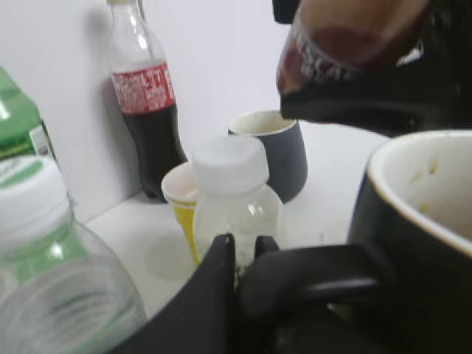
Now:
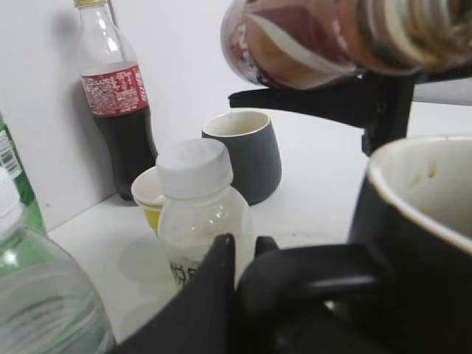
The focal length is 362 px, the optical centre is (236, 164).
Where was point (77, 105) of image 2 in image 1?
[106, 103]
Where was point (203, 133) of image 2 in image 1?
[230, 132]
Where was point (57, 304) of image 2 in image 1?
[99, 298]
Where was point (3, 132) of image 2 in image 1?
[40, 126]
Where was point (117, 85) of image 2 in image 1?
[146, 83]
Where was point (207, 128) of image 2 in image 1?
[233, 127]
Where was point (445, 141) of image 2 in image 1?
moved
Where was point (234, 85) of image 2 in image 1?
[258, 84]
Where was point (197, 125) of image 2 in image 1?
[221, 123]
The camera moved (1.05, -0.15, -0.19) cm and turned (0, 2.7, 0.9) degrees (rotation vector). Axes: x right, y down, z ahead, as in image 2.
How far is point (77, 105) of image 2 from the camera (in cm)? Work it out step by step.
Same point in image 1: (106, 103)
Lens distortion: small
Without the rotation = (106, 103) rotated by (0, -2.7, -0.9) degrees = (85, 104)
Disparity in x = 85 − 77 = 8 px, too small to triangulate
Estimated depth ≈ 42.1 cm
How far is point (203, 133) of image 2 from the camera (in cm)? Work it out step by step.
Same point in image 1: (230, 132)
Lens distortion: small
Without the rotation = (230, 132) rotated by (0, -2.7, -0.9) degrees = (212, 132)
Disparity in x = 212 − 203 = 9 px, too small to triangulate
Estimated depth ≈ 39.8 cm
